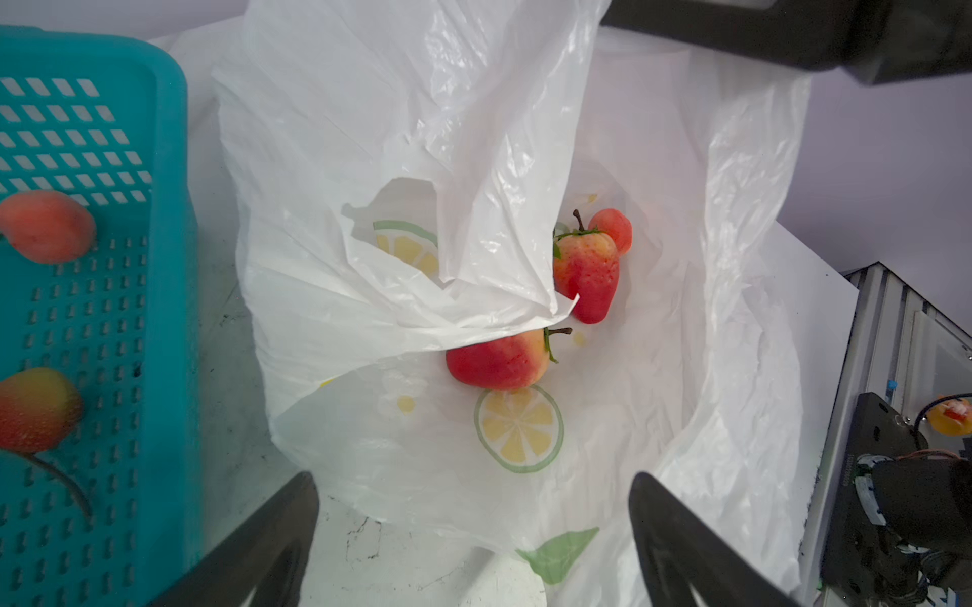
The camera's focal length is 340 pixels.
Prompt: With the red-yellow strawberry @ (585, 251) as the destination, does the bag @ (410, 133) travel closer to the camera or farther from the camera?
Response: farther

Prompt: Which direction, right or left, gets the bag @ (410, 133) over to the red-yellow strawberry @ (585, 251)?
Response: right

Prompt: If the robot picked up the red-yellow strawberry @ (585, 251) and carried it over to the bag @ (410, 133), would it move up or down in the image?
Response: up

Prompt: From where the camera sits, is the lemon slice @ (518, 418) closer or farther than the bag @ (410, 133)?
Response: farther

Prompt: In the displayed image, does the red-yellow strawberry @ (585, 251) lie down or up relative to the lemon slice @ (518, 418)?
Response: up

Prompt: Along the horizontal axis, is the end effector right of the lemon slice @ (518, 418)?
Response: no

